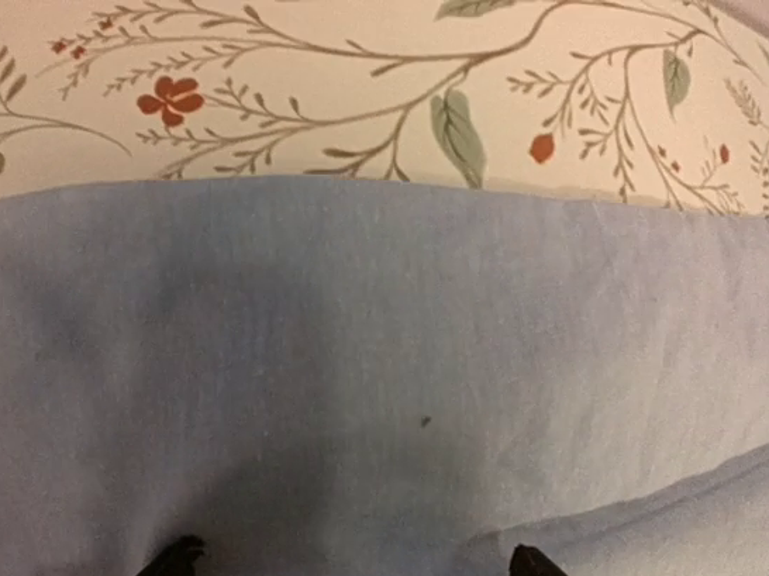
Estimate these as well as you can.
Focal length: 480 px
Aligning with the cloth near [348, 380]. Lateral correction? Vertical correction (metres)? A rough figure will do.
0.00 m to the left, 0.04 m up.
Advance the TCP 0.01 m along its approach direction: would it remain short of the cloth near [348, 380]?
Yep.
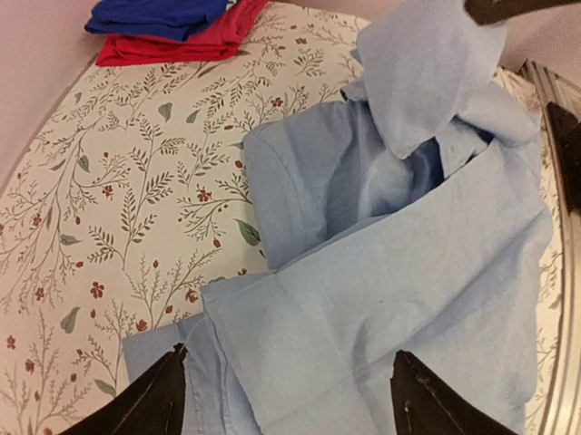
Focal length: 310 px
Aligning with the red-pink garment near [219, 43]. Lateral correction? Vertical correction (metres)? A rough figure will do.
0.09 m to the left, 0.13 m up.
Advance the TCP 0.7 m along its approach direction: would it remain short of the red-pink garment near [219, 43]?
Nope.
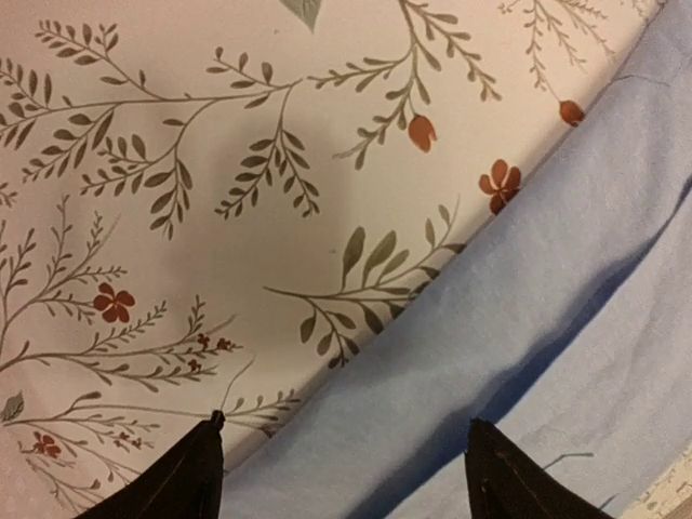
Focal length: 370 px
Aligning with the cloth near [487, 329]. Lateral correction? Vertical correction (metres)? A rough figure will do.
0.05 m to the right, 0.01 m up.
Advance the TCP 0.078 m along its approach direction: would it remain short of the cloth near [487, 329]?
Nope.
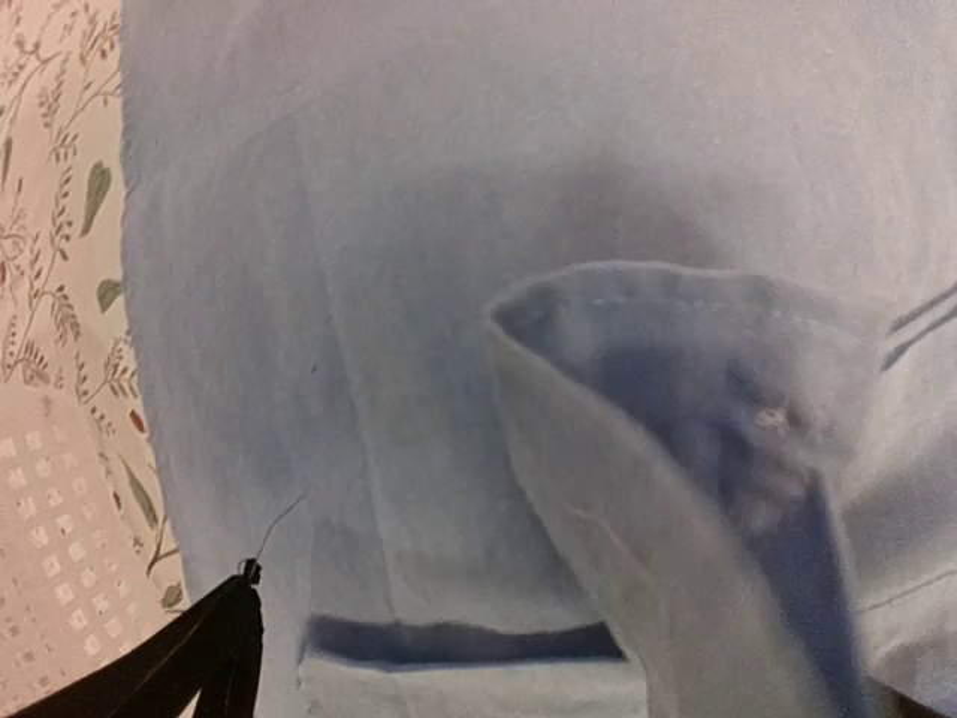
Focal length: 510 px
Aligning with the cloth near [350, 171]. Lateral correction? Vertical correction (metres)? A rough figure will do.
0.03 m to the left, 0.08 m up.
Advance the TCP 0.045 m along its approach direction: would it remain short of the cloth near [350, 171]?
Yep.
